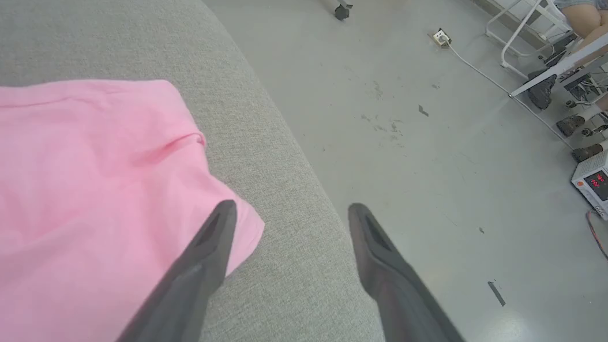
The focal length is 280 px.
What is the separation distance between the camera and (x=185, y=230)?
165 mm

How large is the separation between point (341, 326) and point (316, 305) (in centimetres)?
2.3

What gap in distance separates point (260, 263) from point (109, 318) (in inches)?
3.58

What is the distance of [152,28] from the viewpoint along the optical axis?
250mm

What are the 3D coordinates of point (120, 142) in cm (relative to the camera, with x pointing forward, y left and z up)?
(17.8, 12.0, 1.9)

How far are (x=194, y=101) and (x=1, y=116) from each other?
12.2cm

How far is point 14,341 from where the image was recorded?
0.106 metres

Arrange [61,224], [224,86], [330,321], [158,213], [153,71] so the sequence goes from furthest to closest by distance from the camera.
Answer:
1. [224,86]
2. [153,71]
3. [330,321]
4. [158,213]
5. [61,224]

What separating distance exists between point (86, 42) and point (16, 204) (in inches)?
5.42

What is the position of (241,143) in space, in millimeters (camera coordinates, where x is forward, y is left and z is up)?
(234, 52, 22)

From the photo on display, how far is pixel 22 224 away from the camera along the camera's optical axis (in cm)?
12.8

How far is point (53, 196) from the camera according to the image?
14.1 centimetres

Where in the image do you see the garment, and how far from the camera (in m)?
(39, 207), 0.135 m

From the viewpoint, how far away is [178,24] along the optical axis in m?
0.273

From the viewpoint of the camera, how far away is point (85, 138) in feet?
0.546

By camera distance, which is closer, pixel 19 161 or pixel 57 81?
pixel 19 161

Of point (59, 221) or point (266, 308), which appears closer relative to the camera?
point (59, 221)

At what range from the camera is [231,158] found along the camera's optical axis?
22.0 centimetres
